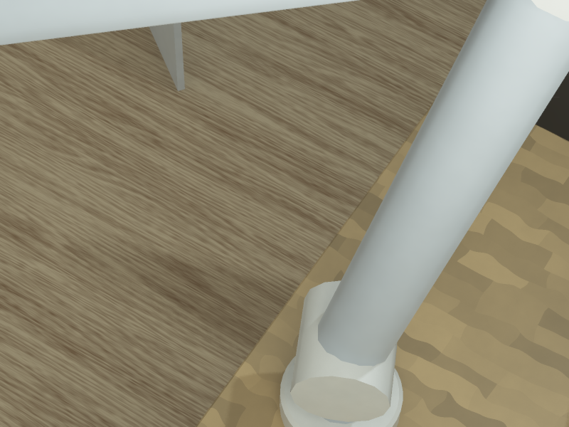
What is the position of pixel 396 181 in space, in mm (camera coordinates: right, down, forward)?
(85, -25, 1142)

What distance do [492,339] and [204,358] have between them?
107.8 centimetres

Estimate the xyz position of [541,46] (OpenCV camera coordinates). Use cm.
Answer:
(16.1, -10.4, 93.9)

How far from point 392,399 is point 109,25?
614 mm

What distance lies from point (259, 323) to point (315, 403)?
121.0 cm

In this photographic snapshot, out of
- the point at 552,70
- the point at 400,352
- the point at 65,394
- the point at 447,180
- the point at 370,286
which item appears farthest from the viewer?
the point at 65,394

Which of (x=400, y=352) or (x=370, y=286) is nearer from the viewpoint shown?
(x=370, y=286)

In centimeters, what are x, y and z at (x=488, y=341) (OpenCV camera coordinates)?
(20.8, 13.1, 153.2)

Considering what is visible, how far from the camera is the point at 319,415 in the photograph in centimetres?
139.9

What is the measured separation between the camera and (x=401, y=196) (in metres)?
1.132

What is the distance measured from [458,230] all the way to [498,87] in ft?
0.598

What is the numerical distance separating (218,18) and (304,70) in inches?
8.27

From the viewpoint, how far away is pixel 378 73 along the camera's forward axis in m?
2.883

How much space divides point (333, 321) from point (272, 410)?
20.8cm

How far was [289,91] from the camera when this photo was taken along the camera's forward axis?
112.42 inches

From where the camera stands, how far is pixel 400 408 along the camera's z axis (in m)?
1.455

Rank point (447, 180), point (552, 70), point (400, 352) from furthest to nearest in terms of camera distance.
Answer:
point (400, 352), point (447, 180), point (552, 70)

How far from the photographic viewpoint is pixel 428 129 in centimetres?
106.9

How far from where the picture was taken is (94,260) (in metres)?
2.645

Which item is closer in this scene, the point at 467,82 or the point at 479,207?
the point at 467,82

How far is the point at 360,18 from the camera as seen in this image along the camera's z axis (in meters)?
2.956

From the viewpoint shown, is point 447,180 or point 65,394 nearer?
point 447,180

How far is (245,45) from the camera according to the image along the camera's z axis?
9.559ft
